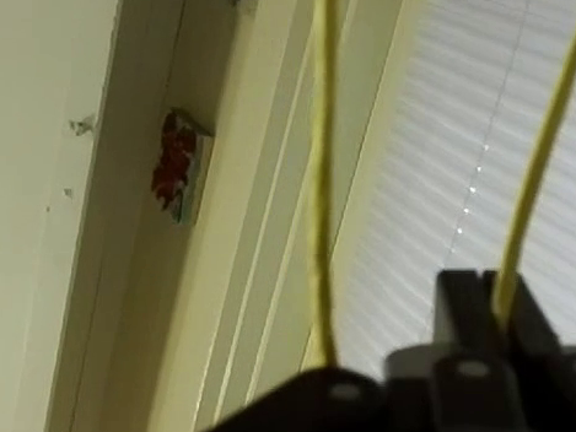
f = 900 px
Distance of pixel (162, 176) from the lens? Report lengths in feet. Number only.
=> 4.2
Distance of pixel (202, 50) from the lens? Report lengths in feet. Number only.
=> 4.0
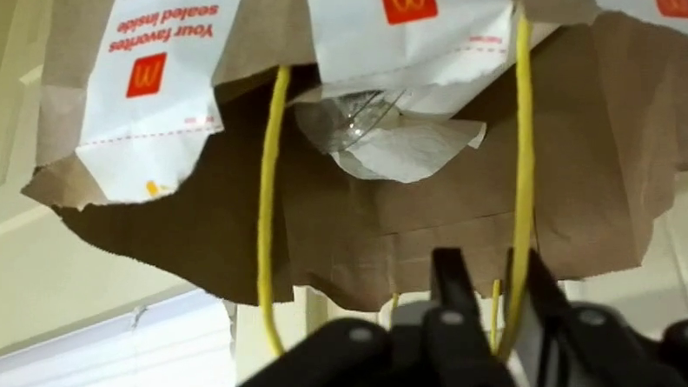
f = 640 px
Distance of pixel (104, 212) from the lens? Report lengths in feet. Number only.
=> 1.0
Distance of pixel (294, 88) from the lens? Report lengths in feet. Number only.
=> 0.7
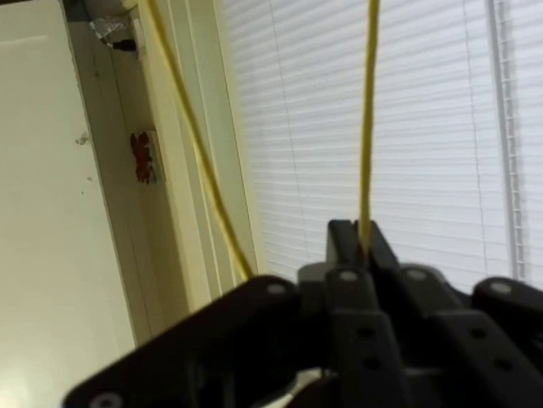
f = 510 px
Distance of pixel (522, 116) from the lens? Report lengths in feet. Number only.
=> 1.9
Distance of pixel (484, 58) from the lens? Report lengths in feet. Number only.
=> 1.9
